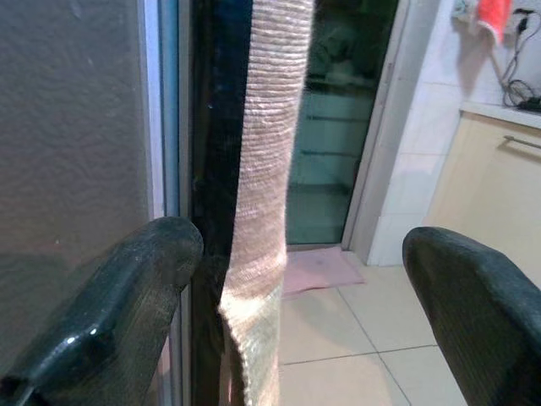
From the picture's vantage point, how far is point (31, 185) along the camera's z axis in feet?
0.315

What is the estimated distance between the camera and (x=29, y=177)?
0.095 meters

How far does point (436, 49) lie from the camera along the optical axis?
3.485 ft

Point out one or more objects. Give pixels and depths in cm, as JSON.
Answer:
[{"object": "hanging beige cloth", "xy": [266, 169], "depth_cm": 10.6}]

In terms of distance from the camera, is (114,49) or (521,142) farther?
(521,142)

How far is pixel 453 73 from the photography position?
1098mm

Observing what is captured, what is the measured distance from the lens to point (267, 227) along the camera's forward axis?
118mm

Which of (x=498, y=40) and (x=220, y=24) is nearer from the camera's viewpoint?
(x=220, y=24)

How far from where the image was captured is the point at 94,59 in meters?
0.086

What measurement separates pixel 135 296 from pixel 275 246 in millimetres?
68

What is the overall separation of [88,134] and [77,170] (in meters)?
0.012

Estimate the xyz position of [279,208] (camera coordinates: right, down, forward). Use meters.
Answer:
(0.003, 0.001, 0.119)

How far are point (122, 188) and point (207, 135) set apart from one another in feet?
0.108

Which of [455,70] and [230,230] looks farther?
[455,70]

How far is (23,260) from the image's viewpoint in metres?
0.104

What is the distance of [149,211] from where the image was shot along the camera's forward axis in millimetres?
107

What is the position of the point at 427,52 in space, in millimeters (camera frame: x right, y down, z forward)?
(486, -478, 1060)
